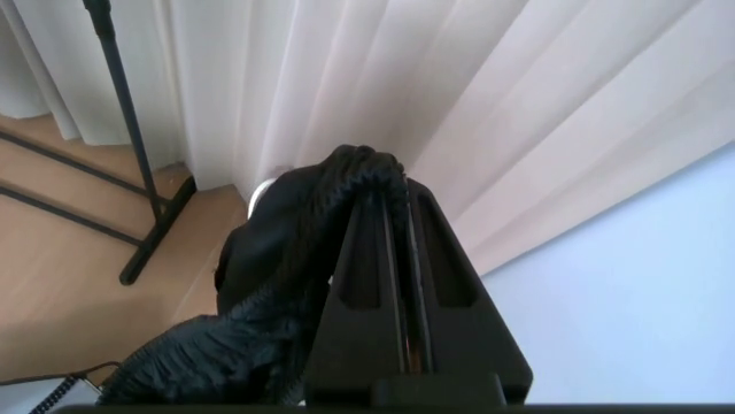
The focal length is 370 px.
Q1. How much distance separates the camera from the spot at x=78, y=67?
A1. Approx. 95.9 cm.

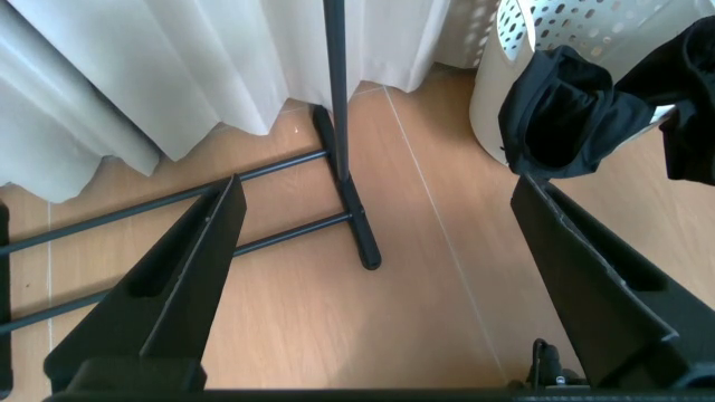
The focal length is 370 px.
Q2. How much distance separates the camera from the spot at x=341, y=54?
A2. Approx. 44.0 cm.

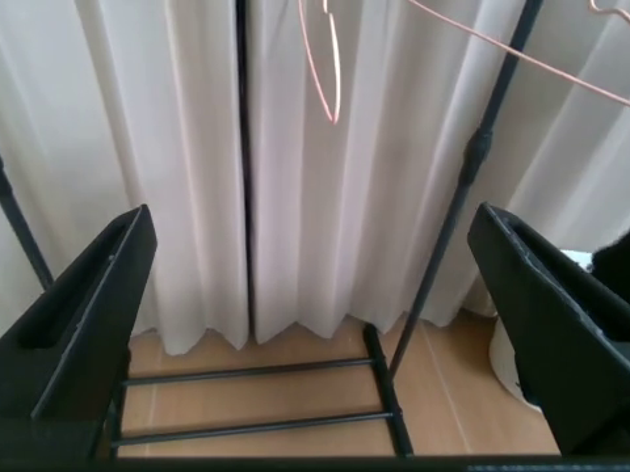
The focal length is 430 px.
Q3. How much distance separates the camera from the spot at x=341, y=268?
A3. Approx. 111.9 cm.

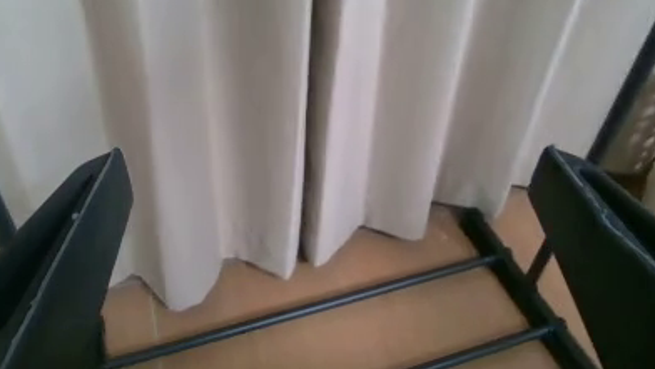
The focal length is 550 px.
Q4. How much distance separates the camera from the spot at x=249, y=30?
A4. Approx. 67.8 cm.

